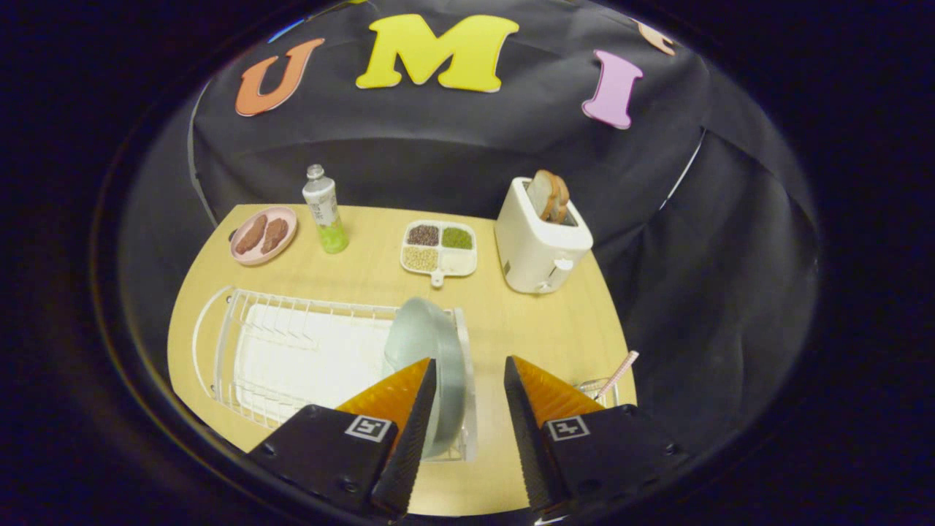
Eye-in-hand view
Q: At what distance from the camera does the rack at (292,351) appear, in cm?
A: 29
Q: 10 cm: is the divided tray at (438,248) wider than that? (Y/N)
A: Y.
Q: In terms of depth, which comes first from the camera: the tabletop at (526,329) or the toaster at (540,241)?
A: toaster
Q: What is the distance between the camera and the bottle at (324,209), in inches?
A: 14
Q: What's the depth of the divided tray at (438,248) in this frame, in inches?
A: 21
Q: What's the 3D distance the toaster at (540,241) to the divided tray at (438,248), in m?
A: 0.24
